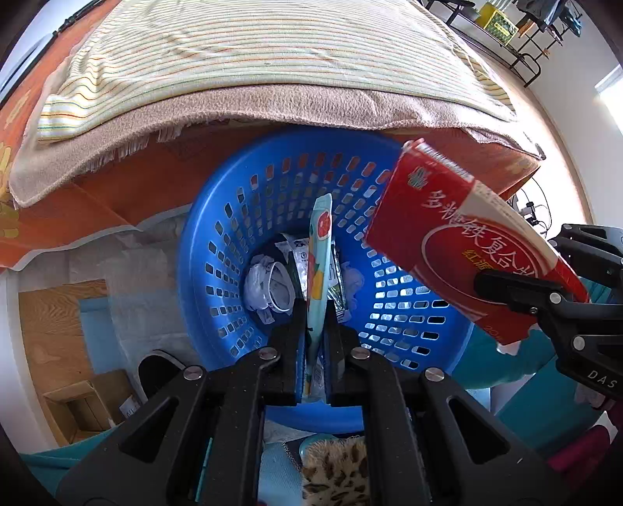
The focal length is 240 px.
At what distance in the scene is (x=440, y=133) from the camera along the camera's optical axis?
176 mm

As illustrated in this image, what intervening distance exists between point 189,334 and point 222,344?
0.031 m

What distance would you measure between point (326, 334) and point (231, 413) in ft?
0.159

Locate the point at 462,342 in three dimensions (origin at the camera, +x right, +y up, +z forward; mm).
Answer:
(128, -83, 163)

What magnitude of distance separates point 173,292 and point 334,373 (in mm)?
360

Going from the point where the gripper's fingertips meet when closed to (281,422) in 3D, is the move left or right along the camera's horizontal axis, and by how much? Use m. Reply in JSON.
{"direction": "left", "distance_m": 0.020}

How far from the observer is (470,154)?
222mm

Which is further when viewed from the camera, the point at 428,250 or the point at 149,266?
the point at 149,266

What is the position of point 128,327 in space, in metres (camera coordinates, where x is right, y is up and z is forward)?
(-0.325, -0.145, 0.312)

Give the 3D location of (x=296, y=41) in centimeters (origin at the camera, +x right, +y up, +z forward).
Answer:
(-1.2, 15.7, 13.5)

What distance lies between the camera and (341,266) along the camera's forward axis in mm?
390

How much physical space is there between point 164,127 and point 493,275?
180 mm

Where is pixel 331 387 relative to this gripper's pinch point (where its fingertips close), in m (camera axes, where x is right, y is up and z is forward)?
(0.006, -0.010, -0.065)

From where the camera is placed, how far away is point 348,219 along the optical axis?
1.121 feet

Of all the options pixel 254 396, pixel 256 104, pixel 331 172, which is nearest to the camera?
pixel 254 396

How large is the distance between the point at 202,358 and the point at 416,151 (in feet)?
0.547

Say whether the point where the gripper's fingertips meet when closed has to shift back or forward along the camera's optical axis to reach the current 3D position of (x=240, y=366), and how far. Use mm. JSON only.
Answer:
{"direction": "back", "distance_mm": 61}

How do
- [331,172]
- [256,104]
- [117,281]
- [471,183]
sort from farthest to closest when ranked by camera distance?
[117,281]
[331,172]
[256,104]
[471,183]

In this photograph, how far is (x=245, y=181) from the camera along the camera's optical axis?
19.1cm

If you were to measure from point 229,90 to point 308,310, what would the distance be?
12.4 cm

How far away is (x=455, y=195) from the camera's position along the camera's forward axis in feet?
0.311

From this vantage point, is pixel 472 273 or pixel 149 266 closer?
pixel 472 273

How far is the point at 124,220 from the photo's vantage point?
0.214 m

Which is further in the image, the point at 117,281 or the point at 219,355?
the point at 117,281

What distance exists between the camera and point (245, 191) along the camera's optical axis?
20.4 cm

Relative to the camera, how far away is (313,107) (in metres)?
0.126

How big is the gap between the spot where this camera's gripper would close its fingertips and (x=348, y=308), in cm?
26.6
